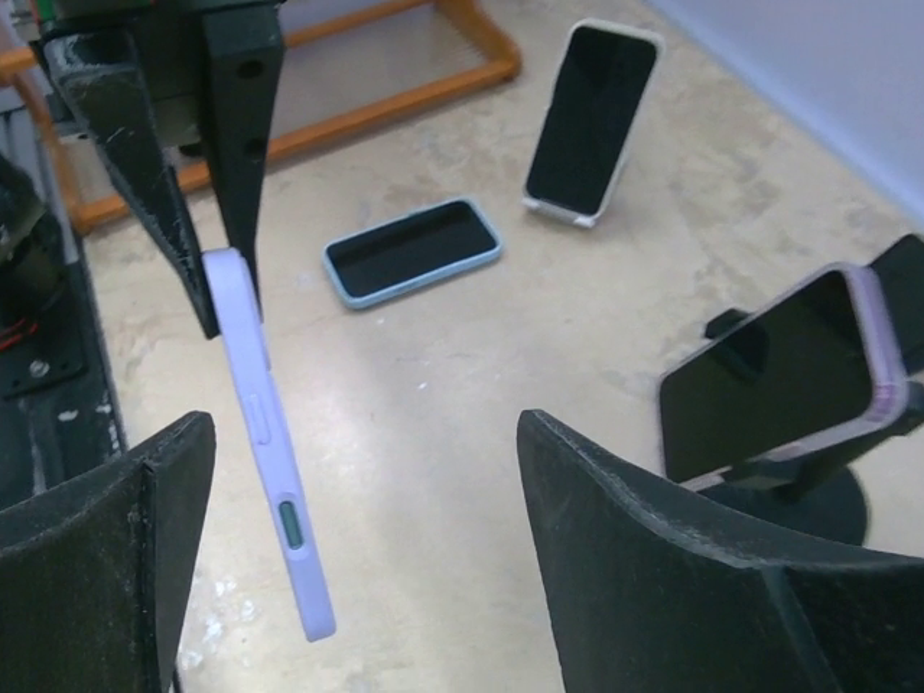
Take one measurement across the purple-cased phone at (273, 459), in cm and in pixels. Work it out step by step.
Real size ≈ 14.6 cm
Opposite edges: (222, 251), (317, 639)
Size in the image = √((317 − 222)² + (639 − 251)²) = 399 px
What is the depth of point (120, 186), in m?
0.204
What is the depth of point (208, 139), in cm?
20.9
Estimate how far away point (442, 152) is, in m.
0.639
